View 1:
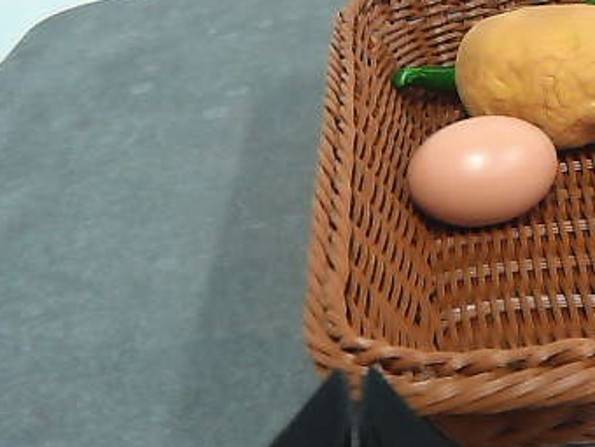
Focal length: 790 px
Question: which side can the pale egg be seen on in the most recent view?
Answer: right

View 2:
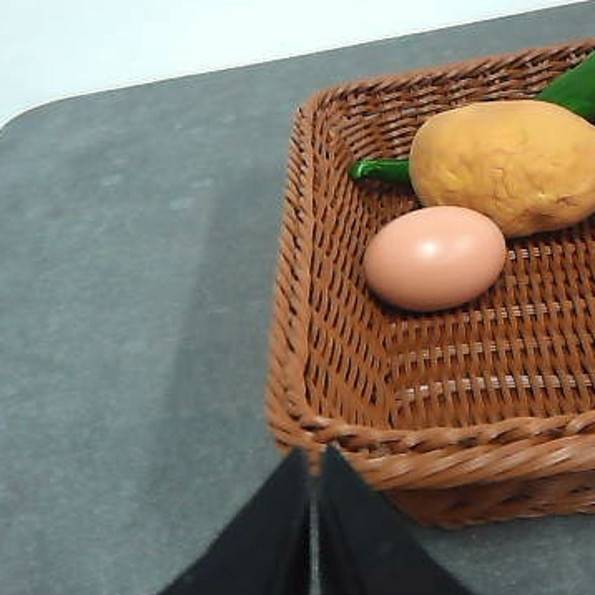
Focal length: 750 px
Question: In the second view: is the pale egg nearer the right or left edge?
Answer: right

